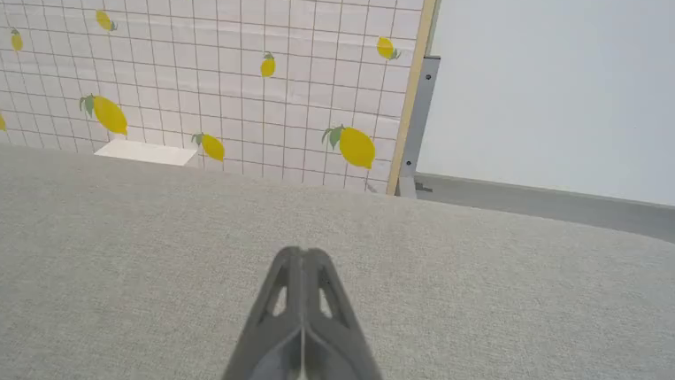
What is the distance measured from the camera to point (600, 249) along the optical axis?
0.406 metres

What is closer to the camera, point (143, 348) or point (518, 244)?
point (143, 348)

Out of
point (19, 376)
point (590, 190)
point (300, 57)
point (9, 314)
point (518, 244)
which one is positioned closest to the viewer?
point (19, 376)

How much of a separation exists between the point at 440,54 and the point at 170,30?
52.9 centimetres

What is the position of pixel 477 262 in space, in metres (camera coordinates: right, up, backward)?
(0.112, -0.059, -0.361)

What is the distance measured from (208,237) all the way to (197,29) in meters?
0.569

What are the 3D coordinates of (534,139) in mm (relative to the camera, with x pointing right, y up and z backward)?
(419, 105, -986)

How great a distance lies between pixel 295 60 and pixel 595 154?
67.2 centimetres

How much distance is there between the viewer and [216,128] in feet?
2.835

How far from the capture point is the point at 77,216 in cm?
33.8

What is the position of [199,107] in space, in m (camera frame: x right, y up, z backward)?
(-0.273, 0.162, -0.845)

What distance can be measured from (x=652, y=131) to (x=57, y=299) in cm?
109.2

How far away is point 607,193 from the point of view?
3.376 feet

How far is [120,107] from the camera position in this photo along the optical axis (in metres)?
0.863

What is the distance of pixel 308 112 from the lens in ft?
2.713

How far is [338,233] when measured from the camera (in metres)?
0.365

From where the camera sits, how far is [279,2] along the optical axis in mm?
741

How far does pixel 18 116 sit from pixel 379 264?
3.145 feet

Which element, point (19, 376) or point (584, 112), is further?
point (584, 112)

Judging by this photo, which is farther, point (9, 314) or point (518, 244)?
point (518, 244)

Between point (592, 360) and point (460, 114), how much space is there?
2.448 ft

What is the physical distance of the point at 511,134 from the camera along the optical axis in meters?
0.987

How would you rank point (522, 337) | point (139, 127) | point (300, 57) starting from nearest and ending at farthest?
point (522, 337)
point (300, 57)
point (139, 127)
